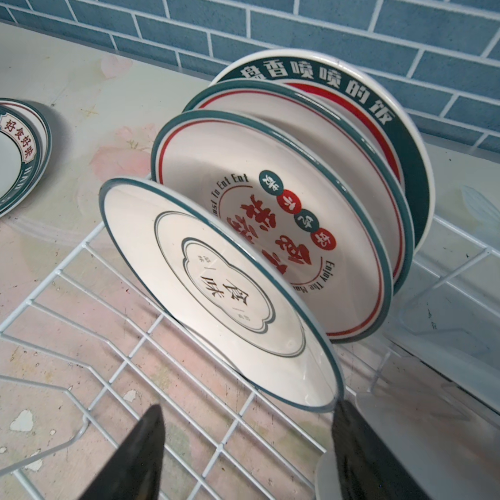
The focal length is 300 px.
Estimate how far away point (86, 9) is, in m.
0.479
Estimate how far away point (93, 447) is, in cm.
27.6
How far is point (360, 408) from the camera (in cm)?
28.1
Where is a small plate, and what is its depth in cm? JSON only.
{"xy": [195, 264], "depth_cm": 20.7}
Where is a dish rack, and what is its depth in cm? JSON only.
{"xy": [98, 336], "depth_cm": 31.1}
